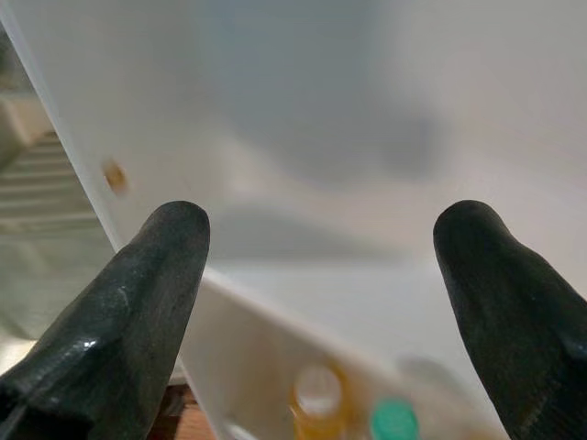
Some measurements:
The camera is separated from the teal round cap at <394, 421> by 9 inches.
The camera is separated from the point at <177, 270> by 3 inches.
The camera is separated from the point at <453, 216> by 4 inches.
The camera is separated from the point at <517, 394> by 3 inches.
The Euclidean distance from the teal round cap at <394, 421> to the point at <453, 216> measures 7 inches.
